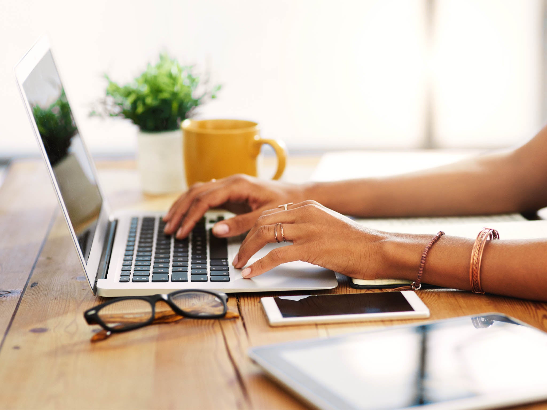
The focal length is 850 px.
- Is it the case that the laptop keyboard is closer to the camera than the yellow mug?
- Yep.
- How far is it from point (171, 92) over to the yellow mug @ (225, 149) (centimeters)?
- That's roughly 10.5 cm.
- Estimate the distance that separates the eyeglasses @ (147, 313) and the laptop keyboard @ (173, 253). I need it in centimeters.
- That's roughly 13.5 cm.
